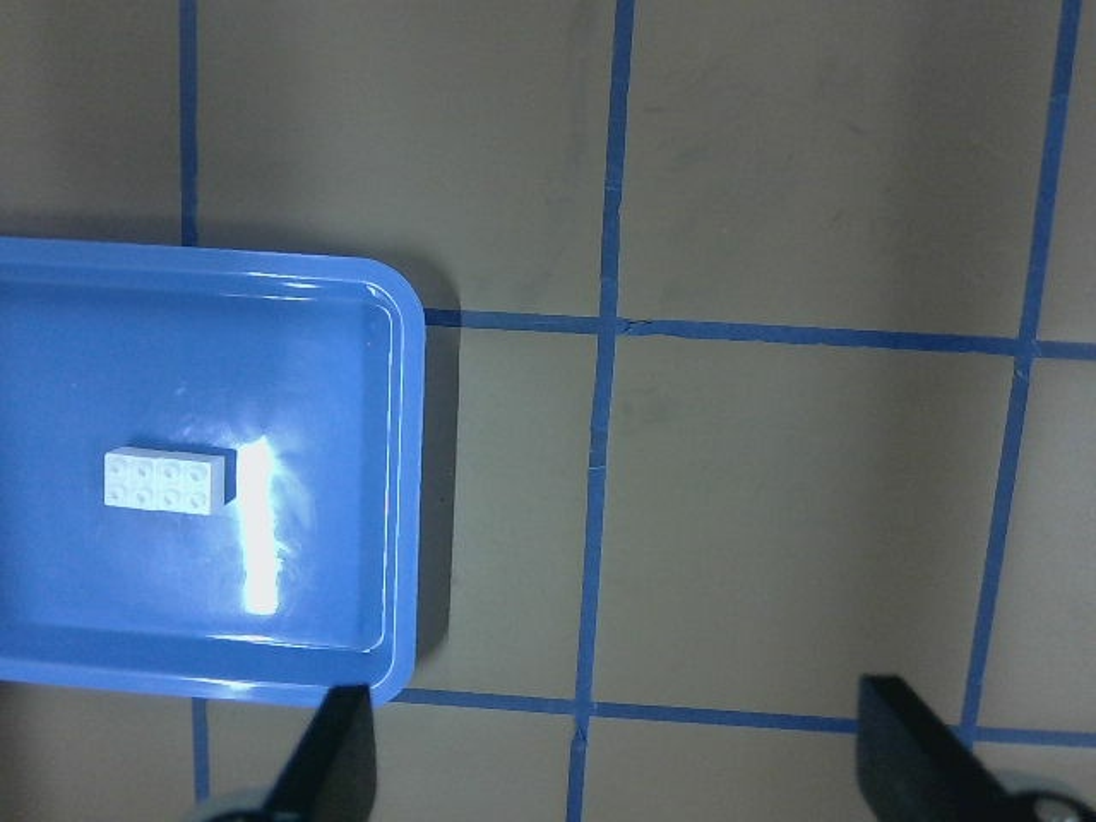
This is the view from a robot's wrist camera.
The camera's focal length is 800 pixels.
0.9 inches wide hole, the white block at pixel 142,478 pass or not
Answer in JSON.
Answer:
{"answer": false}
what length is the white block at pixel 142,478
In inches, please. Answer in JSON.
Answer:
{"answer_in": 2.7}
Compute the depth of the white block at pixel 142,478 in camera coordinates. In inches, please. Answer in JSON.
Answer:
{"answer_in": 18.4}
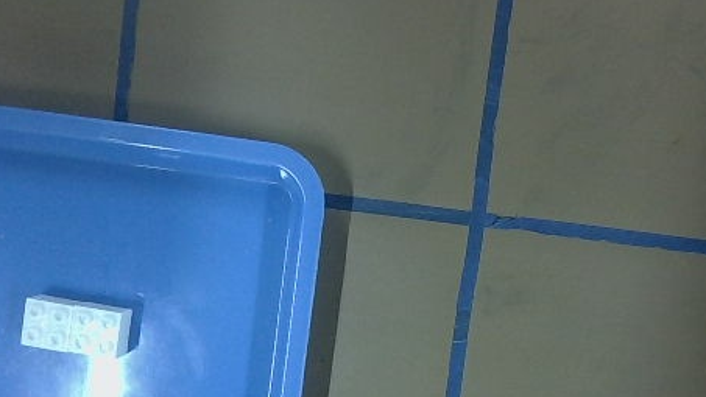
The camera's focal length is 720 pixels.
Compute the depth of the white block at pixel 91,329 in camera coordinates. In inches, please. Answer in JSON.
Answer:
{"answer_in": 18.8}
